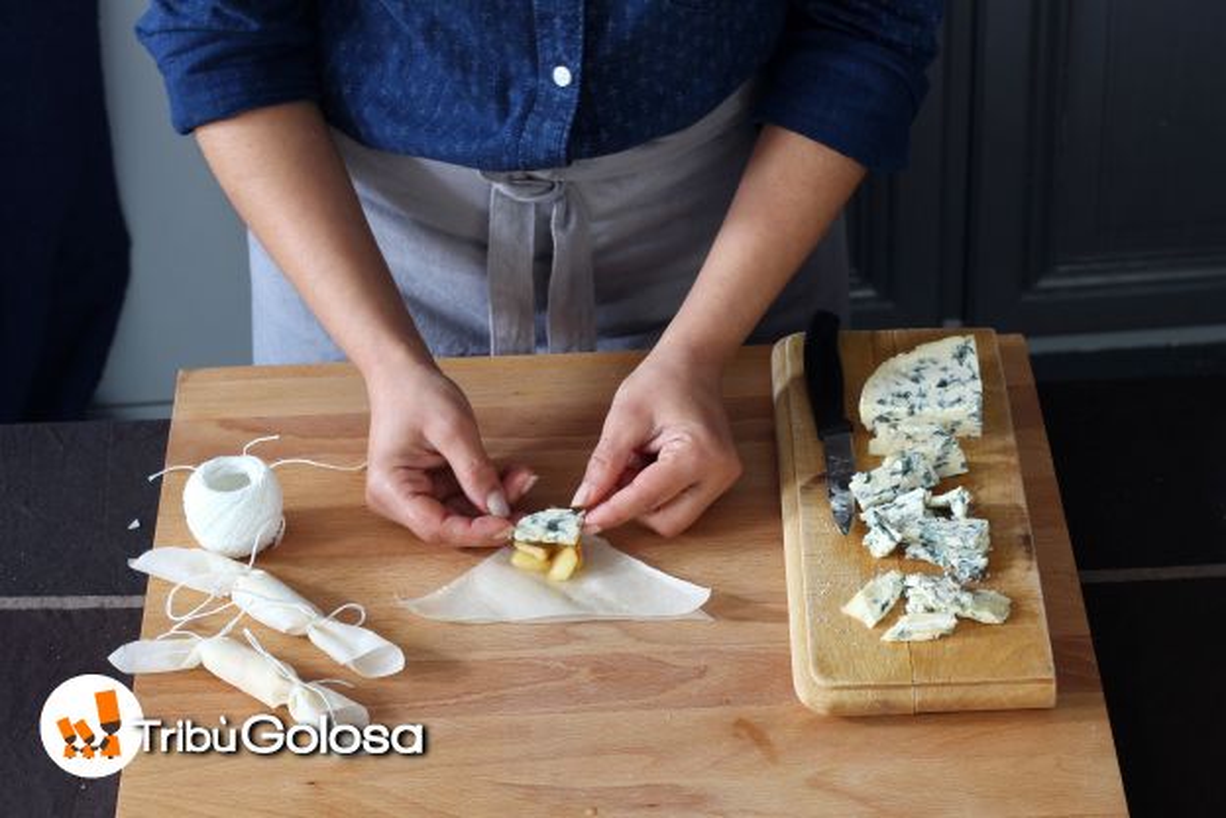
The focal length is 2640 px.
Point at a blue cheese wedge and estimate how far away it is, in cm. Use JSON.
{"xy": [928, 388], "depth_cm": 172.7}
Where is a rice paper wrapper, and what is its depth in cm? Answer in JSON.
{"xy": [566, 598], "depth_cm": 162.5}
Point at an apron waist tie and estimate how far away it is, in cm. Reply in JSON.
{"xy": [519, 266], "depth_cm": 187.9}
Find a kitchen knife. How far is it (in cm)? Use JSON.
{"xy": [830, 411], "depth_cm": 172.2}
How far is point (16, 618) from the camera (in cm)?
168.5
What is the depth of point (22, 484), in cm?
179.0
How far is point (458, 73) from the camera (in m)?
1.774
